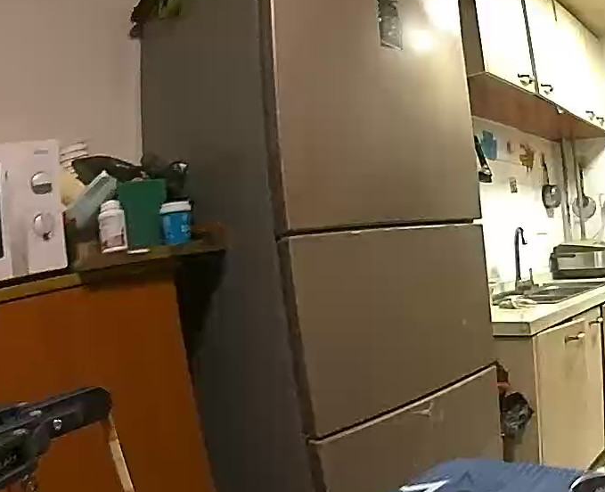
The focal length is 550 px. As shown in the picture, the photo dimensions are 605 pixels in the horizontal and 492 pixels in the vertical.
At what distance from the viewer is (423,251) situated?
3.582ft

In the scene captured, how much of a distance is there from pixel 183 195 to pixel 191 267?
0.515ft

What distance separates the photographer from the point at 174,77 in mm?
1238

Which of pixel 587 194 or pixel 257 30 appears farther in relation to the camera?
pixel 587 194

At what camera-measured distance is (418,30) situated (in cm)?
114.1

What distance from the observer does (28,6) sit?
1.184 metres

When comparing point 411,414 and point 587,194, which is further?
point 587,194

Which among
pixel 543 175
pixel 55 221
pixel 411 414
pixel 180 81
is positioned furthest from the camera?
pixel 543 175

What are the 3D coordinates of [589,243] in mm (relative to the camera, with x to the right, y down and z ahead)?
(1603, -62, 2819)

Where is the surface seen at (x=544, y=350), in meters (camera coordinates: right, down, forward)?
(0.772, 0.323, 1.612)

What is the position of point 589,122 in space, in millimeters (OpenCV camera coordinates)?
(1464, -723, 2598)

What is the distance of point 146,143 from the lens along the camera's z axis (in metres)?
1.379

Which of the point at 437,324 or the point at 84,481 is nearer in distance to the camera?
the point at 84,481

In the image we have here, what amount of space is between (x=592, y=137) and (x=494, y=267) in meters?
1.273

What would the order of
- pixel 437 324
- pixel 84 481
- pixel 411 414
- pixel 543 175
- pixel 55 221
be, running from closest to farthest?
pixel 84 481 < pixel 55 221 < pixel 411 414 < pixel 437 324 < pixel 543 175

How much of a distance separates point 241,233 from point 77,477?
524 millimetres

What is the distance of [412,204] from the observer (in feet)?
3.552

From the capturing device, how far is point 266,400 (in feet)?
3.267

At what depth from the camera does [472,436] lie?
1.148 m

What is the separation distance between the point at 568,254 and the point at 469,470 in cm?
247.3

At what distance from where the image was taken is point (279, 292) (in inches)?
36.58

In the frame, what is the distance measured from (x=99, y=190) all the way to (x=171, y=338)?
30.8 cm

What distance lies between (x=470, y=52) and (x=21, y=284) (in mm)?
1661
